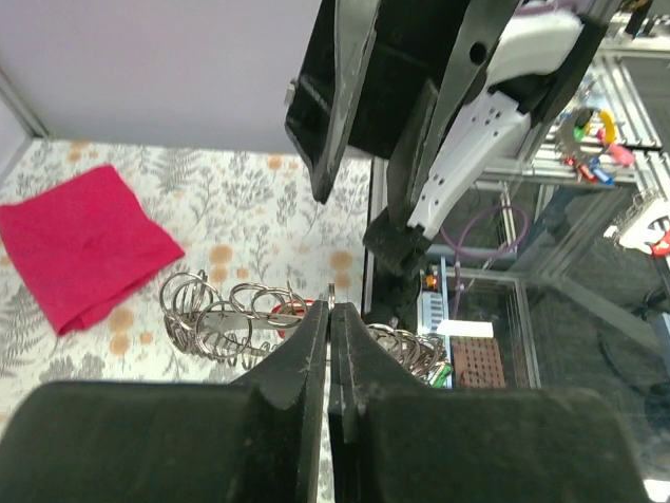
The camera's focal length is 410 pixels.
### Is the spot at x=70, y=43 more than 20 inches from where the picture was taken?
1) Yes
2) No
1) Yes

### Which lies at a shorter distance from the camera: the spot at x=408, y=88 or the spot at x=528, y=174?
1) the spot at x=528, y=174
2) the spot at x=408, y=88
2) the spot at x=408, y=88

### What is the depth value of the spot at x=405, y=278?
1) 7.5 inches
2) 13.3 inches
3) 42.5 inches
4) 23.8 inches
4) 23.8 inches

